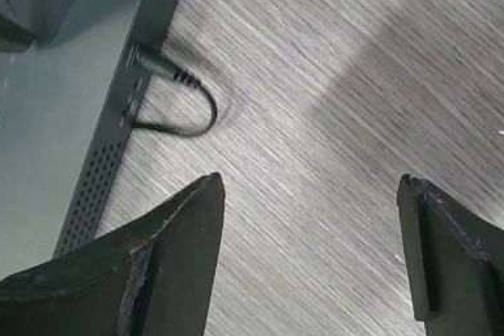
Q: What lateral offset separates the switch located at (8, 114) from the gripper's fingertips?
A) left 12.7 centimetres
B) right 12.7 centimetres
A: A) left 12.7 centimetres
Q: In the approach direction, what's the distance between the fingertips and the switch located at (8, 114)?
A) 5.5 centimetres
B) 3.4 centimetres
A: A) 5.5 centimetres
